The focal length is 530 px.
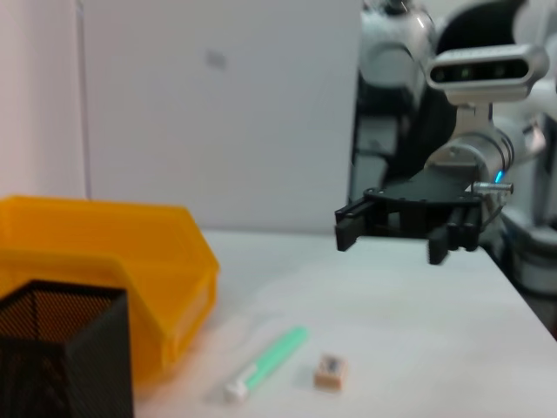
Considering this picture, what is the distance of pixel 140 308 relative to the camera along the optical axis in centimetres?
38.2

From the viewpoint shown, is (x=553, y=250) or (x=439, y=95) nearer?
(x=439, y=95)

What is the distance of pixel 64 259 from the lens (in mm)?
384

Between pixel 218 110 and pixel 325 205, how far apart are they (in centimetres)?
21.7

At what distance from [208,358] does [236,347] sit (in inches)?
1.20

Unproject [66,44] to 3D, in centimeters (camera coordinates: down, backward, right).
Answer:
(-23.0, -73.7, -28.4)

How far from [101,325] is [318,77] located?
543 mm

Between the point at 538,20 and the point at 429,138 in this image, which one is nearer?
the point at 429,138

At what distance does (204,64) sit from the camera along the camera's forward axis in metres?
0.766

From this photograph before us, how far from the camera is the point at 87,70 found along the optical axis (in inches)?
30.56

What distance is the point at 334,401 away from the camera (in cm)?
41.8

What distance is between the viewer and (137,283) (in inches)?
20.52

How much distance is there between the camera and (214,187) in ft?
2.674

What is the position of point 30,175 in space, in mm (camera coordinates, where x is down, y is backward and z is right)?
(-46, -687, -311)

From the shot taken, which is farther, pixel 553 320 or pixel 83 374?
pixel 553 320

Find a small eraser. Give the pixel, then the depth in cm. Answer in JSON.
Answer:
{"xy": [331, 370], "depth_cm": 43.3}

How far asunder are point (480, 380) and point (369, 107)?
6.699 feet

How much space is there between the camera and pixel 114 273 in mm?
380
